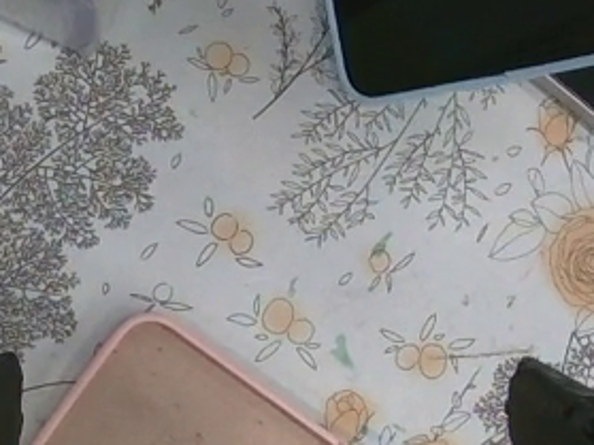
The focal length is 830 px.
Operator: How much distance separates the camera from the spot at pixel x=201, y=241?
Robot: Estimated at 0.290 meters.
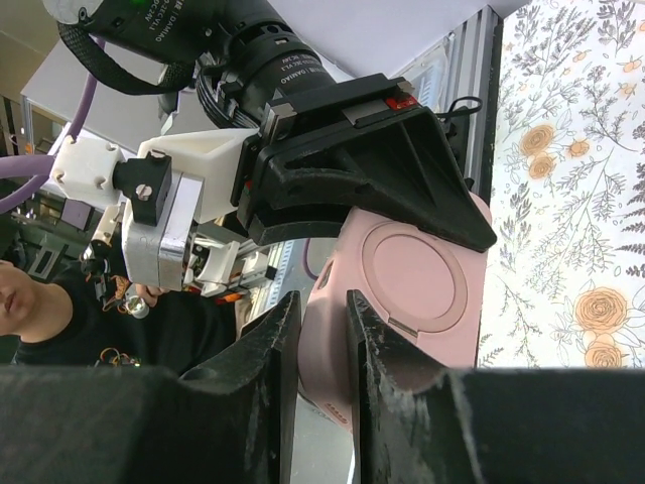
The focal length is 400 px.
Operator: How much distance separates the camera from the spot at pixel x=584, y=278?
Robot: Estimated at 0.348 meters.
